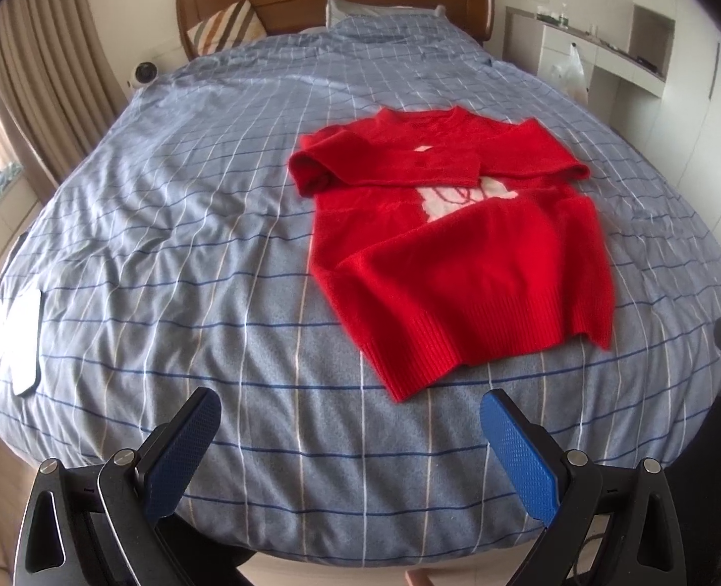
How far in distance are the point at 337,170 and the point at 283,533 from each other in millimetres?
372

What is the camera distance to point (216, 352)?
239mm

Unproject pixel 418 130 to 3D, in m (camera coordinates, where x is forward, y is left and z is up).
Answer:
(0.443, -0.093, 0.257)

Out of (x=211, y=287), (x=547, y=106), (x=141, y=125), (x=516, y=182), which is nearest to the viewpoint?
(x=211, y=287)

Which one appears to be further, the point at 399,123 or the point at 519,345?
the point at 399,123

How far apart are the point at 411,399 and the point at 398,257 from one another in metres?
0.114

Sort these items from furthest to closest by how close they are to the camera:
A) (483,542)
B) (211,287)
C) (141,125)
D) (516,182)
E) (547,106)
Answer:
1. (141,125)
2. (547,106)
3. (516,182)
4. (211,287)
5. (483,542)

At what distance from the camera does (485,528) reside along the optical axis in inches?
7.36

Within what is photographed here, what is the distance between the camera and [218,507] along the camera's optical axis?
190 mm

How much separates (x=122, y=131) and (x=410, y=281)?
38.37 inches

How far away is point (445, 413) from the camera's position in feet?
0.694

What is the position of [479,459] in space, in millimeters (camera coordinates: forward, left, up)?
(203, -93, -127)

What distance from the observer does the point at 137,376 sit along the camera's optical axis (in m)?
0.223

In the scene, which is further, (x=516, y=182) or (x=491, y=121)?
(x=491, y=121)

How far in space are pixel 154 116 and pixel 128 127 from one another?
3.60 inches

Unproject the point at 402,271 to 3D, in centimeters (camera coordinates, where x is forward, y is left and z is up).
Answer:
(25.3, -3.4, 1.8)

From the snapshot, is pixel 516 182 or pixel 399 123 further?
pixel 399 123

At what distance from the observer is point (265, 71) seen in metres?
0.809

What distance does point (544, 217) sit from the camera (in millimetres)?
254

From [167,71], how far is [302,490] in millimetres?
2319

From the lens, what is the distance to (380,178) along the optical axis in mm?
351

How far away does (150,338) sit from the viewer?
24.3 centimetres

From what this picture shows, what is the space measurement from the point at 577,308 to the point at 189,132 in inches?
28.06
